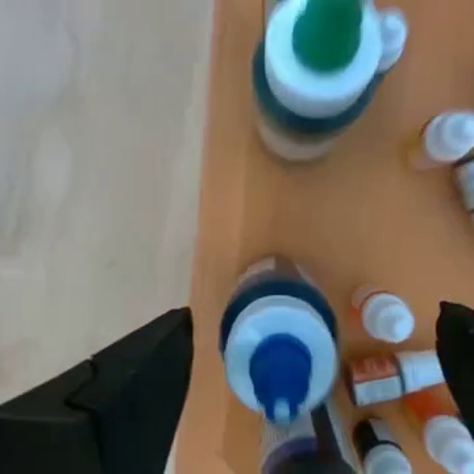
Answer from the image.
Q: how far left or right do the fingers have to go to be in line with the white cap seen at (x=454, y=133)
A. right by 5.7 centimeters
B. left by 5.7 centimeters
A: A.
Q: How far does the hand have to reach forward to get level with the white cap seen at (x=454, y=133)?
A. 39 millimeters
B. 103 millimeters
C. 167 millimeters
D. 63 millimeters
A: D.
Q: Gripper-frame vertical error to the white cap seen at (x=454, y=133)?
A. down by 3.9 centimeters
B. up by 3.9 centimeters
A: B.
